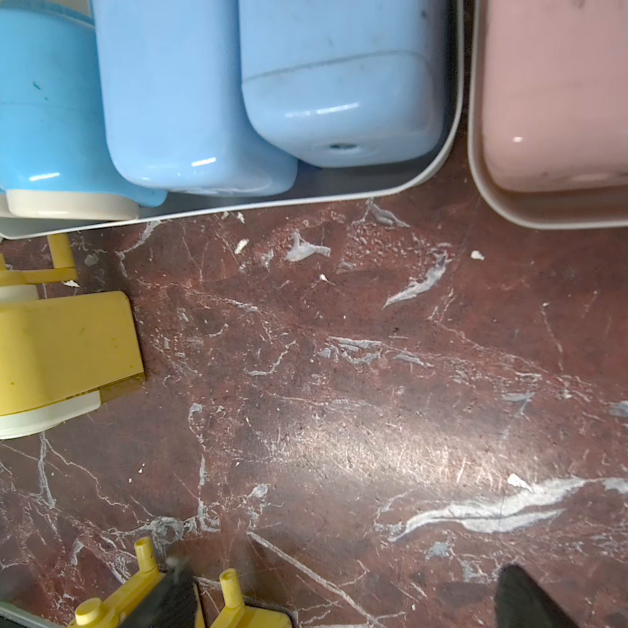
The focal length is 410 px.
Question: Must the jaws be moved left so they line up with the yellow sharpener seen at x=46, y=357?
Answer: yes

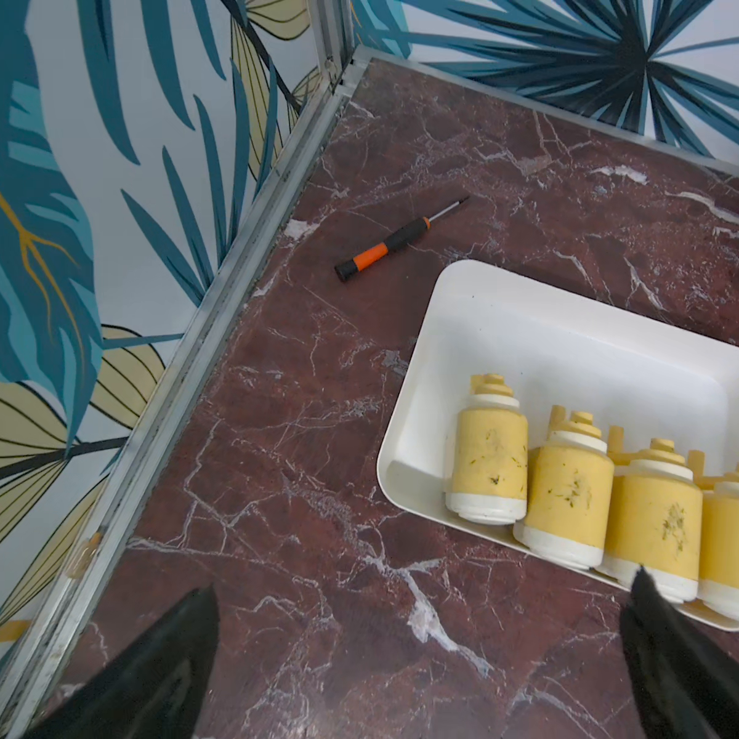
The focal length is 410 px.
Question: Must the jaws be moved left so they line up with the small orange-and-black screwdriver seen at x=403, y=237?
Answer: yes

